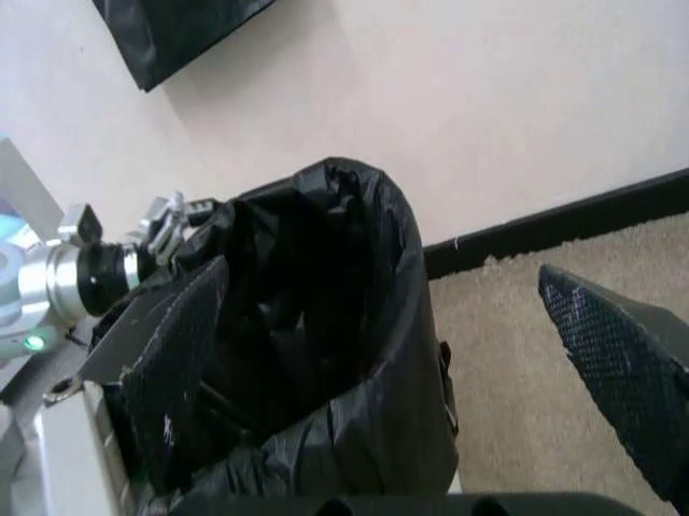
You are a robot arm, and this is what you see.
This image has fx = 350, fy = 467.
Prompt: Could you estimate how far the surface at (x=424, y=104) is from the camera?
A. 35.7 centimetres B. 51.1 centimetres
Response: B. 51.1 centimetres

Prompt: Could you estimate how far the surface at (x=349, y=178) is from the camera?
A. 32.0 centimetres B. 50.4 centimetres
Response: A. 32.0 centimetres

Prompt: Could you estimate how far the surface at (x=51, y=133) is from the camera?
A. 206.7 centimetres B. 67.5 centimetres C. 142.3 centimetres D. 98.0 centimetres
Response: B. 67.5 centimetres

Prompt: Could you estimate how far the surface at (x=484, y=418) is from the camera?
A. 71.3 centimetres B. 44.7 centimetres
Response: B. 44.7 centimetres

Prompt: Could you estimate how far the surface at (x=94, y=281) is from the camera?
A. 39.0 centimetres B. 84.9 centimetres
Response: A. 39.0 centimetres

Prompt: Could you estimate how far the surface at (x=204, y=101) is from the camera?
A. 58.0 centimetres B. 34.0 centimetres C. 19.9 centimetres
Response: A. 58.0 centimetres

